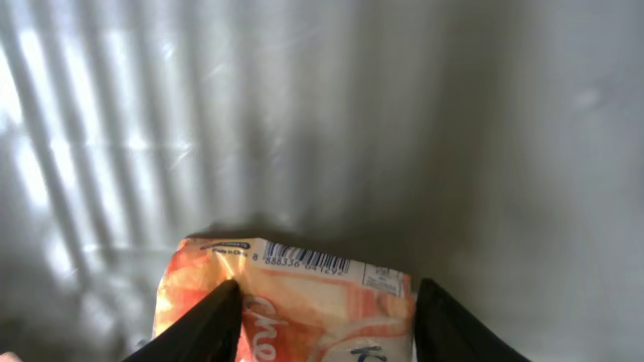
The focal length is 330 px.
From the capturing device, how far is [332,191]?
9.6 centimetres

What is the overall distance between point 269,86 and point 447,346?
77mm

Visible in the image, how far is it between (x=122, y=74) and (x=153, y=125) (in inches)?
0.63

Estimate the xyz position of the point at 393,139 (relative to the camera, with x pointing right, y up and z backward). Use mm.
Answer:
(19, 11, -88)

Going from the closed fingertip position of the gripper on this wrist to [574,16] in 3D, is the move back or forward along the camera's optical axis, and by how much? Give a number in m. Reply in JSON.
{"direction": "back", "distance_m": 0.022}

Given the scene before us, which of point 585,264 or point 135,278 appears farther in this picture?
point 135,278

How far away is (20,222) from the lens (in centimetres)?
11.3

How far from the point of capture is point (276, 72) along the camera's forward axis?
0.284 feet

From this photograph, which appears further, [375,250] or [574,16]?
[375,250]

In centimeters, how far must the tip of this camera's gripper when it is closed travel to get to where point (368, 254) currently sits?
2.0

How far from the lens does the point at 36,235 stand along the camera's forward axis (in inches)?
4.51

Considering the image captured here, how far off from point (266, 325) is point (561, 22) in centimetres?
10.4

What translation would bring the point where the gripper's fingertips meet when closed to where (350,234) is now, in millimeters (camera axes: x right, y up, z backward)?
(9, 18, -4)

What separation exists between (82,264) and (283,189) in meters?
0.084

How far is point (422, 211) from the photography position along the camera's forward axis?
94 mm

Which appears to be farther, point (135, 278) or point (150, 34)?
point (135, 278)

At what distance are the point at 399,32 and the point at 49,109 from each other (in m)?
0.105

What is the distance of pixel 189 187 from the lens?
10.1cm

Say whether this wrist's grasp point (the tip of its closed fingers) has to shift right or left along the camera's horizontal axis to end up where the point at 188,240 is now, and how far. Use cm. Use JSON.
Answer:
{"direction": "left", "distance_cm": 4.2}

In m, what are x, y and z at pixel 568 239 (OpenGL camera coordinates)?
(0.069, -0.016, -0.091)

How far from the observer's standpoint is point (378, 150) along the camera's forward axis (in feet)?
0.295

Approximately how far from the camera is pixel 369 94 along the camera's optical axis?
8.5 cm

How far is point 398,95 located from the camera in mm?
84

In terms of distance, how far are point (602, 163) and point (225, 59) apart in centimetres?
10.2

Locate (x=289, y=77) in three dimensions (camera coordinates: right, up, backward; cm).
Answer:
(-0.9, 2.8, -8.7)
